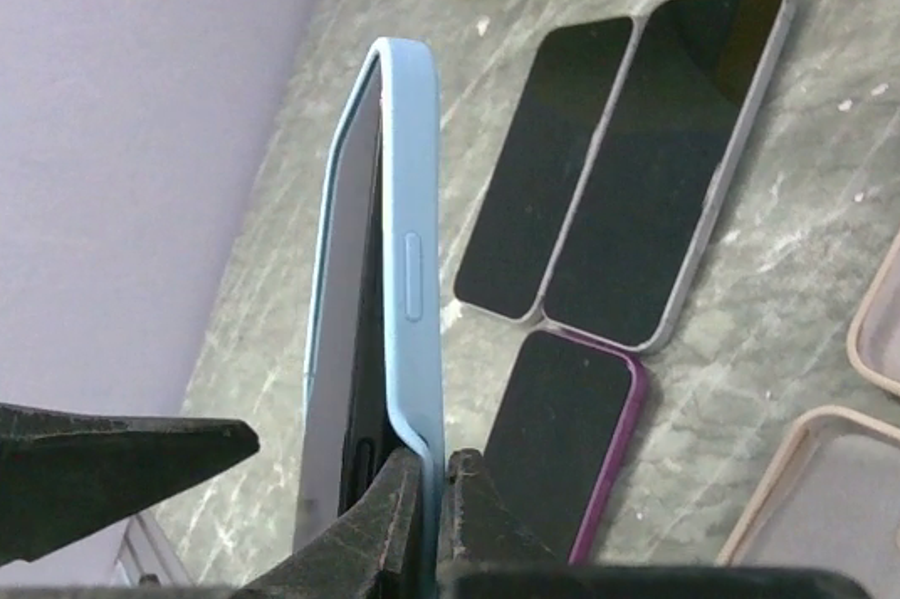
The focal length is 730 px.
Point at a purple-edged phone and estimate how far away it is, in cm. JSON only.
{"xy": [570, 411], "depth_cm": 29.3}
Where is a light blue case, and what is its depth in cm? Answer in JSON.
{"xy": [402, 59], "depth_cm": 15.1}
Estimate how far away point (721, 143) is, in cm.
26.9
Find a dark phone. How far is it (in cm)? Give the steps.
Position in the image: (565, 98)
Edges: (488, 309), (591, 23)
Size in pixels = sqrt((591 - 488)**2 + (309 - 23)**2) = 304 px
Actual size ~ 14.4 cm
Distance from the camera = focal length * actual size / size in pixels = 730 * 14.4 / 304 = 34.6 cm
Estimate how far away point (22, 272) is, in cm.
62.6
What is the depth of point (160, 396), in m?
0.710
